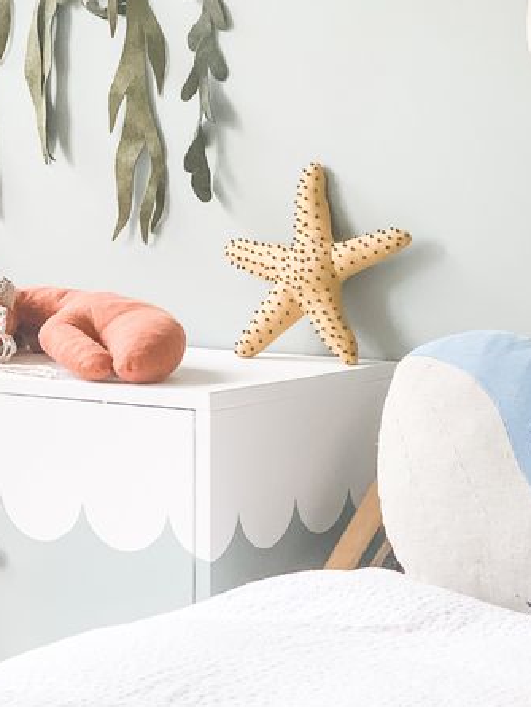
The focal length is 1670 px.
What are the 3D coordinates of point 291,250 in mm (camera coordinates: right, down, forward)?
(34, -132, 2144)

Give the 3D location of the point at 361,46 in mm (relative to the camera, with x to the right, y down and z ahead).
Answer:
(123, -393, 2134)

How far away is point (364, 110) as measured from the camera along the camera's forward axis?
2.14 metres

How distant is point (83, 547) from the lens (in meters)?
1.91

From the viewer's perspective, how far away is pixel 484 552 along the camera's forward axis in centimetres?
157

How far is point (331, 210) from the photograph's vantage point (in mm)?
2185

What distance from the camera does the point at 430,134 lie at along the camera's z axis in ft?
6.89

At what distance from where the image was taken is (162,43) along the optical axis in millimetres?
2283

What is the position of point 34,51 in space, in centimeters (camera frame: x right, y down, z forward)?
(-32, -42, 232)

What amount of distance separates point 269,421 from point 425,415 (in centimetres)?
30

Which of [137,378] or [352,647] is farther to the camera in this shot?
[137,378]

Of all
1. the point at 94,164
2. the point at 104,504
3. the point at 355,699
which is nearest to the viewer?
the point at 355,699

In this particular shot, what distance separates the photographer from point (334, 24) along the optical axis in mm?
2151

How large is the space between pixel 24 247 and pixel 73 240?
0.09m

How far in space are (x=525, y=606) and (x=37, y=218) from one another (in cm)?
112

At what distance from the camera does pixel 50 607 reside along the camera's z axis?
194 centimetres

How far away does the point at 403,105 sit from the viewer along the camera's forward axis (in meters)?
2.11

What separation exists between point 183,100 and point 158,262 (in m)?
0.23

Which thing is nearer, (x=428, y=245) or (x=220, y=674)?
(x=220, y=674)

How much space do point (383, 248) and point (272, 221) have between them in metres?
0.20

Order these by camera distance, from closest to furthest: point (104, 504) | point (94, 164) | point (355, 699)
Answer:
point (355, 699), point (104, 504), point (94, 164)

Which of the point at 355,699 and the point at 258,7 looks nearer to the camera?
the point at 355,699

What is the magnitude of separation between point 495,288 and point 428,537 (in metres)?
0.55
